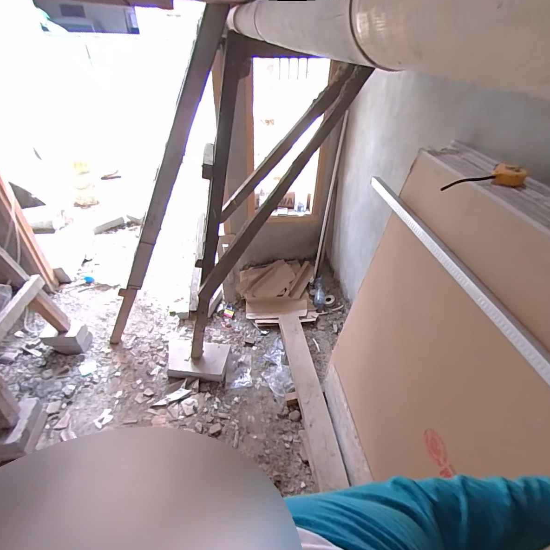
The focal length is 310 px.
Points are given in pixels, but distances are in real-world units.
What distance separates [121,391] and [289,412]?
88.6 cm

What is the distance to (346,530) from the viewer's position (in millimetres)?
190

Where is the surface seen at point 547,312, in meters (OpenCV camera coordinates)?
(0.517, 0.071, 0.580)

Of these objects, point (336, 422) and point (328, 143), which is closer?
point (336, 422)

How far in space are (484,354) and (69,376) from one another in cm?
196.4

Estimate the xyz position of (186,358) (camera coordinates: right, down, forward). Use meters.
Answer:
(-0.491, 0.470, 1.757)

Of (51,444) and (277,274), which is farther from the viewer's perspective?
(277,274)

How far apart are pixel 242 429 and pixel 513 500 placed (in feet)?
4.307

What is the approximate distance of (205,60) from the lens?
110.3cm

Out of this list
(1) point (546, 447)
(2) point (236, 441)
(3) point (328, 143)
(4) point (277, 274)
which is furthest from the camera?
(4) point (277, 274)

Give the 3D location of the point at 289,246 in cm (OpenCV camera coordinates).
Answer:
(10.9, -20.5, 225.6)

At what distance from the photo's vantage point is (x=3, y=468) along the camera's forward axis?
5.138ft

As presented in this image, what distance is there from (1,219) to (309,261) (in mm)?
1965

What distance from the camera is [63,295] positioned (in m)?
2.226

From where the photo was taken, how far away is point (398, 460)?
101.9 centimetres

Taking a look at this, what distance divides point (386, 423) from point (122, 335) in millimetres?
1556

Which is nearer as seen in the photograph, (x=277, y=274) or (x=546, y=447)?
(x=546, y=447)

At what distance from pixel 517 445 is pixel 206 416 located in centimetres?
130.7

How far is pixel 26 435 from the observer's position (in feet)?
4.720

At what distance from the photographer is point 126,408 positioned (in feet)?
5.277

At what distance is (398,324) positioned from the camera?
107.4 cm

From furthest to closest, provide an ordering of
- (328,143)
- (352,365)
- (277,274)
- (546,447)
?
(277,274) > (328,143) > (352,365) > (546,447)

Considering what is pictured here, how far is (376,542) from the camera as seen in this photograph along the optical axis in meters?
0.201
